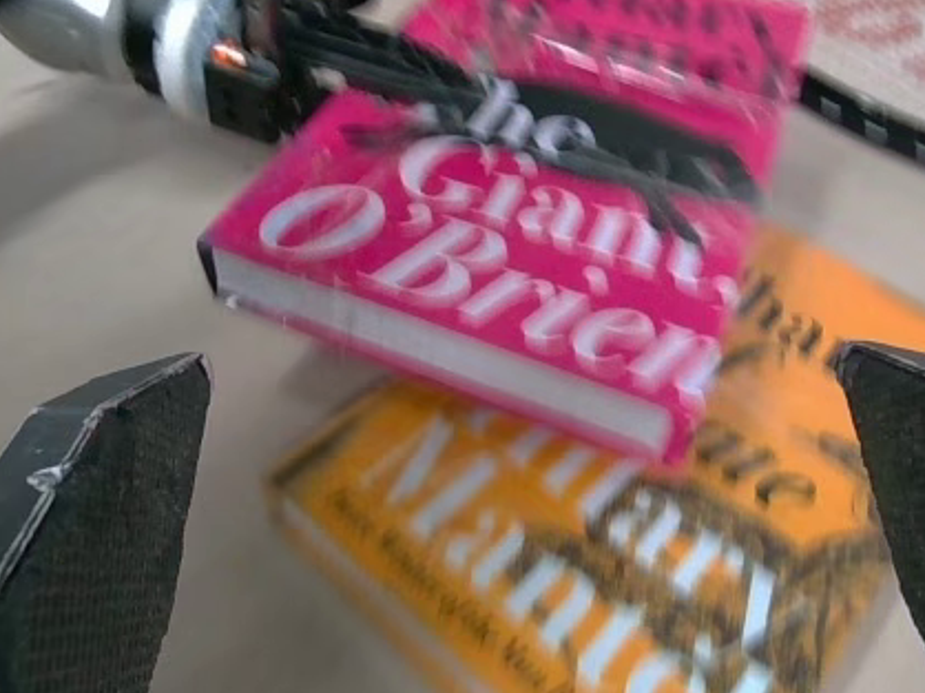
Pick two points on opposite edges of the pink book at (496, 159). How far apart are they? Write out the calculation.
Real span: about 14.1 cm
Edge pixels: (329, 104), (747, 243)
Apparent span = sqrt((747 - 329)^2 + (243 - 104)^2) = 441 px
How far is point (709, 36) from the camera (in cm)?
34.0
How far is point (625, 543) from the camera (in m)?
0.24
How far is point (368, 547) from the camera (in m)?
0.24
